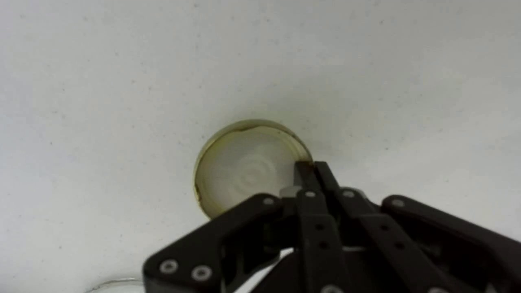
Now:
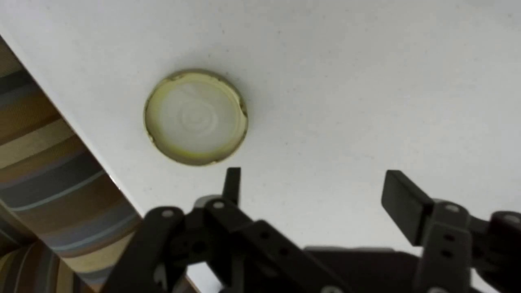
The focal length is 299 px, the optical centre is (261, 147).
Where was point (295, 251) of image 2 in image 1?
on the gripper
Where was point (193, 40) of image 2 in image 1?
out of view
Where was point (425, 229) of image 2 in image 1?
on the gripper
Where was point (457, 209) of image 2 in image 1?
on the gripper
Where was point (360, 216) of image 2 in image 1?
[67, 201]
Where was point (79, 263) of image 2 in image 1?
out of view
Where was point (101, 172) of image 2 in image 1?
out of view
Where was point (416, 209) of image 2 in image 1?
on the gripper
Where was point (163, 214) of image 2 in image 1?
on the gripper
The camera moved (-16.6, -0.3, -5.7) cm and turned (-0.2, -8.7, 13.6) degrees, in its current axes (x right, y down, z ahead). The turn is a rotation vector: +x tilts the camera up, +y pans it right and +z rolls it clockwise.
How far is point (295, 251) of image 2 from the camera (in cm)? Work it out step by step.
Same point in image 1: it moves with the camera, so can't triangulate
Depth ≈ 8.6 cm
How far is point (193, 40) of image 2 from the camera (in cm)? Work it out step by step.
Same point in image 1: out of view, so can't triangulate
Depth ≈ 17.8 cm
